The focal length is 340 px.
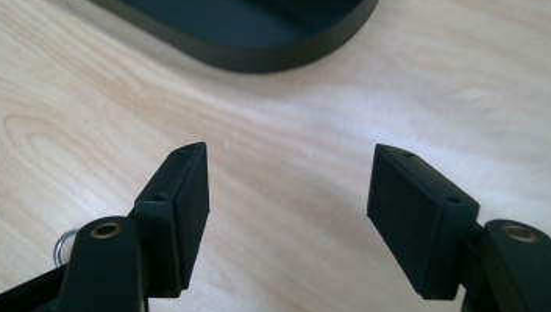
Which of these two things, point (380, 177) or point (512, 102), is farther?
point (512, 102)

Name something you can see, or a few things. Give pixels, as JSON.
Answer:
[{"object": "ring", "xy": [64, 245]}]

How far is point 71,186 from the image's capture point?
0.187m

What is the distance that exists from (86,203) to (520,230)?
0.631ft

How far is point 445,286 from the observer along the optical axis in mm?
78

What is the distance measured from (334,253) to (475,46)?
0.450ft

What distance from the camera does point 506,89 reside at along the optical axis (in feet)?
0.602

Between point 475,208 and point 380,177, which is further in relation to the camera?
point 380,177

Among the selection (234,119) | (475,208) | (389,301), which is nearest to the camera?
(475,208)

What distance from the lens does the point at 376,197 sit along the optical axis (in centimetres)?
9.9

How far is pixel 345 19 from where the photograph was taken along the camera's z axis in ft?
0.572

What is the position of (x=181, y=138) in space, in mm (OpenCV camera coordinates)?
(-53, -10, 189)

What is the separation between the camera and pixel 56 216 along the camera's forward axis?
0.183m

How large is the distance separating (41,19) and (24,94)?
0.053m

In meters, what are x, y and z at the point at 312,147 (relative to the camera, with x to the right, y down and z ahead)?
(0.020, -0.005, 0.183)

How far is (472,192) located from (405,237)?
0.109m

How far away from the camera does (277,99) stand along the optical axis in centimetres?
19.1

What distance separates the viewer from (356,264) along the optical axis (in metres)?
0.168
